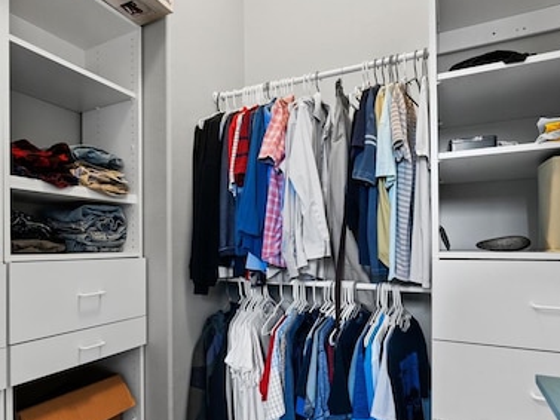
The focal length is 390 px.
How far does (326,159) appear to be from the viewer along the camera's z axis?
161 centimetres

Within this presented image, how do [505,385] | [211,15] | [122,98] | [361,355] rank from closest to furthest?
[505,385] → [361,355] → [122,98] → [211,15]

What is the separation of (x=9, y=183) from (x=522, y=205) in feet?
6.24

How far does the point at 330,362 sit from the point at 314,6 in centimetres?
177

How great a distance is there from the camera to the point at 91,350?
130cm

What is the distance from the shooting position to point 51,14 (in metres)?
1.50

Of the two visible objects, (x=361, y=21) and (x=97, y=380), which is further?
(x=361, y=21)

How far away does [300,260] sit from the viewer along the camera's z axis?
1.52 meters

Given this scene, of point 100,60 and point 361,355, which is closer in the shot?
point 361,355

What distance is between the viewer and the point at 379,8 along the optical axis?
2059 millimetres

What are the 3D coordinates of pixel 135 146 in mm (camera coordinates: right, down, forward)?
(-619, -268, 1627)

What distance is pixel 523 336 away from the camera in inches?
46.3

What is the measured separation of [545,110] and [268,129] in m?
1.04

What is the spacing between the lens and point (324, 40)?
2.15 meters

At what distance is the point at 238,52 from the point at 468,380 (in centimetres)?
187

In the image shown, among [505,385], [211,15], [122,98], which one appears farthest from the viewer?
[211,15]

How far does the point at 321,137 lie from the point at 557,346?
101 centimetres

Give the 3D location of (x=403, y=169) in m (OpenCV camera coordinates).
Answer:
(0.41, -0.13, 1.46)

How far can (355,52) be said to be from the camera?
2.09 m

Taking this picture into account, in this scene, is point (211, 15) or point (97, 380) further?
point (211, 15)

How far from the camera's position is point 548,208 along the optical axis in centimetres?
127

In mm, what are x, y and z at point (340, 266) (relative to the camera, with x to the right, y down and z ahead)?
(220, 222, 1535)

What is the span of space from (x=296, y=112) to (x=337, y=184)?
0.34 metres
